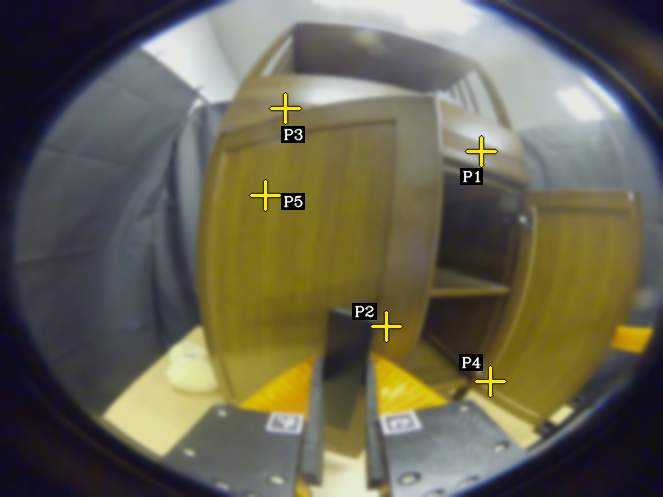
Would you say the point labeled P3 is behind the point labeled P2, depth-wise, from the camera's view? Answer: yes
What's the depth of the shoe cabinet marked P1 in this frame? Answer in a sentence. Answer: Looking through the camera, the shoe cabinet marked P1 is about 297 millimeters away.
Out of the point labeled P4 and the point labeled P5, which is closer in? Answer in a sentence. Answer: The nearer to the camera, of the point labeled P4 and the point labeled P5, is the point labeled P5.
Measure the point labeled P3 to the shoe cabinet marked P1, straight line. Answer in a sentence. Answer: The distance separating the point labeled P3 and the shoe cabinet marked P1 is roughly 345 millimeters.
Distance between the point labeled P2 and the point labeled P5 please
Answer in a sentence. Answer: Between the point labeled P2 and the point labeled P5, the distance is 182 millimeters.
